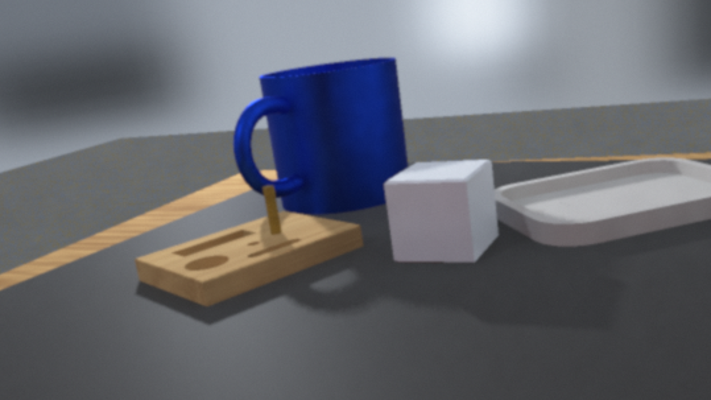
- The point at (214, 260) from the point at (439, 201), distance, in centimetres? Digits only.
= 11.0
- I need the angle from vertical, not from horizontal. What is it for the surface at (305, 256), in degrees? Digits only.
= 0
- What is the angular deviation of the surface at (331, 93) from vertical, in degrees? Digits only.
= 0
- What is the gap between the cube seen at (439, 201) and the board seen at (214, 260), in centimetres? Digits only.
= 2.7
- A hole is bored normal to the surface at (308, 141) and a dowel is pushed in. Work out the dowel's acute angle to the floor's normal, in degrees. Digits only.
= 89
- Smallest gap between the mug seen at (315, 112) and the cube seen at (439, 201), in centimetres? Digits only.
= 7.7
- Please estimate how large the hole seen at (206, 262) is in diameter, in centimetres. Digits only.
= 2.0
